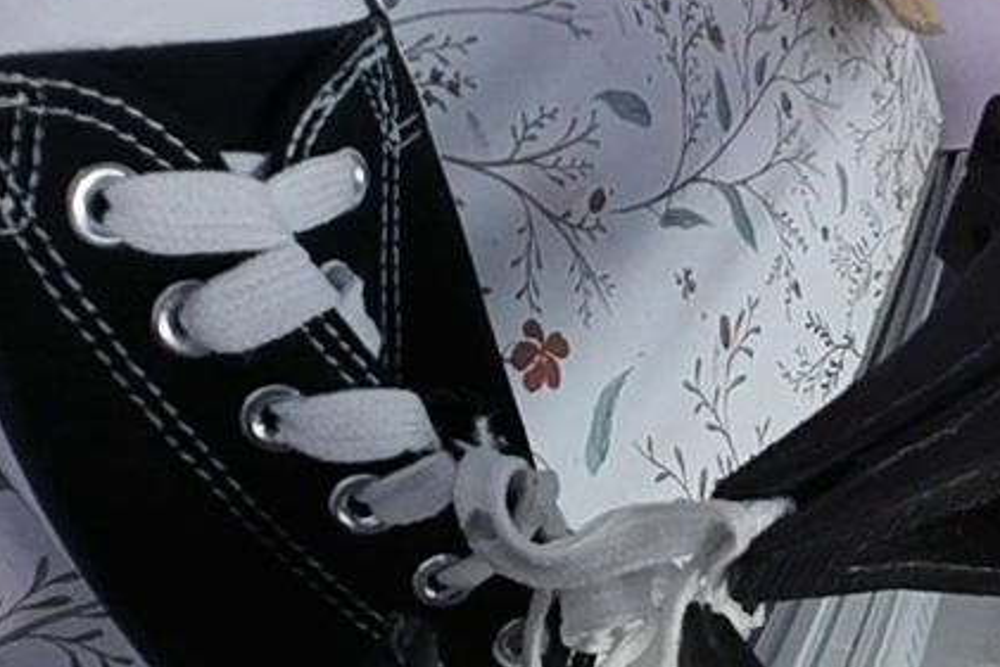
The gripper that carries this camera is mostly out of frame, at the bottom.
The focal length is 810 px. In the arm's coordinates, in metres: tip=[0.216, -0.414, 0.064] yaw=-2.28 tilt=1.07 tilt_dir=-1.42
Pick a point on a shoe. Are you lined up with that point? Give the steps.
Shoe: at (181, 259)
Spot straight below the gripper: (455, 627)
Error right in the image ≈ -0.043 m
Error up in the image ≈ 0.046 m
Image right, in the arm's axes = (cos(yaw), sin(yaw)) = (cos(-2.28), sin(-2.28)) = (-0.651, -0.759)
Image up, in the arm's axes = (-sin(yaw), cos(yaw)) = (0.759, -0.651)
Move = error right * image right + error up * image up = -0.043 * (-0.651, -0.759) + 0.046 * (0.759, -0.651) = (0.063, 0.003) m
New position = tip + move = (0.216, -0.414) + (0.063, 0.003) = (0.279, -0.411) m
Distance to move = sqrt(0.063^2 + 0.003^2) = 0.063 m
Lined up (within 0.02 m)? 0.063 >= 0.02, so no
